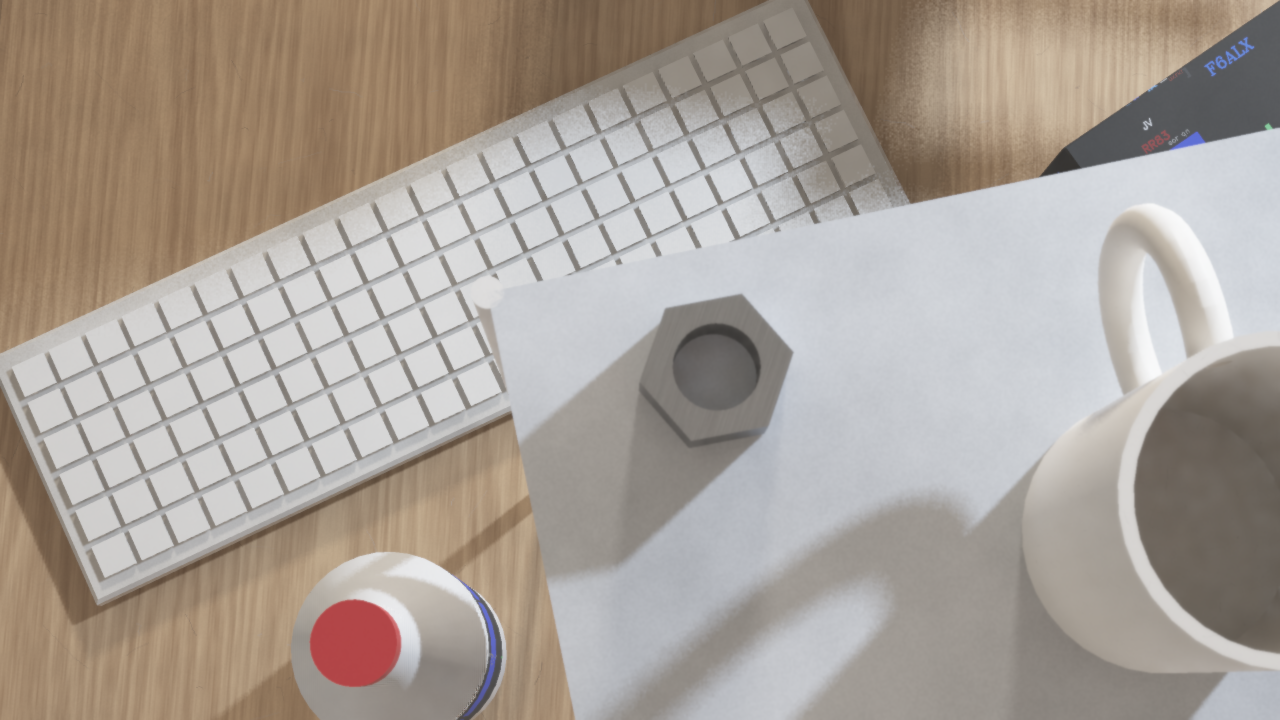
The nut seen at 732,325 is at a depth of 20.7 inches.
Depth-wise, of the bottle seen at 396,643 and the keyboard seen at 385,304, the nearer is the bottle.
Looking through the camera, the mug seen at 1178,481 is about 21.1 inches away.
